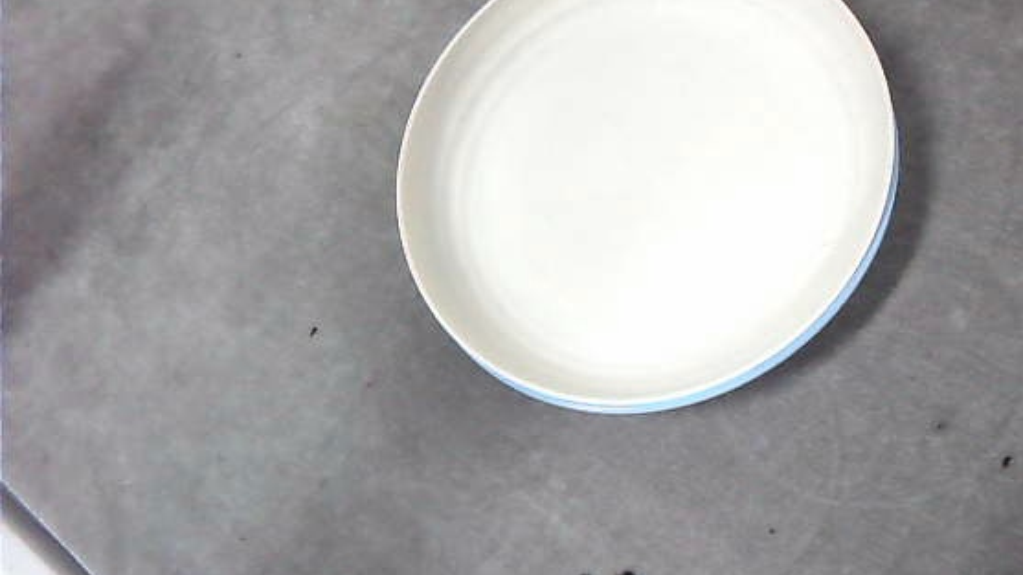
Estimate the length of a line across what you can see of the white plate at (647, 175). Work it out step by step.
Real span ≈ 20.7 cm
Opposite edges: (397, 190), (895, 190)
Apparent span = 895 − 397 = 498 px
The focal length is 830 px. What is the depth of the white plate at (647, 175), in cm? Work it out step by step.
Depth = focal length × real span ÷ apparent span = 830 × 20.7 ÷ 498 = 34.5 cm
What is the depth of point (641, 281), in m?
0.343
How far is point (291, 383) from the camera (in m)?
0.390
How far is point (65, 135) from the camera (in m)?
0.483
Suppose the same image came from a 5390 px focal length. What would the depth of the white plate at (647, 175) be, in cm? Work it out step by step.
Depth = focal length × real span ÷ apparent span = 5390 × 20.7 ÷ 498 = 224.0 cm
